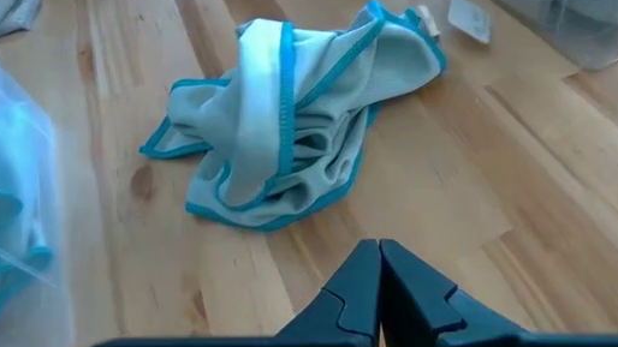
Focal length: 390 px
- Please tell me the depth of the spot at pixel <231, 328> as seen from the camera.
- 8.4 inches
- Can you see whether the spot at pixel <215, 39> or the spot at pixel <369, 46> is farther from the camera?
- the spot at pixel <215, 39>
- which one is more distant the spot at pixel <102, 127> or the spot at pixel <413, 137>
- the spot at pixel <102, 127>
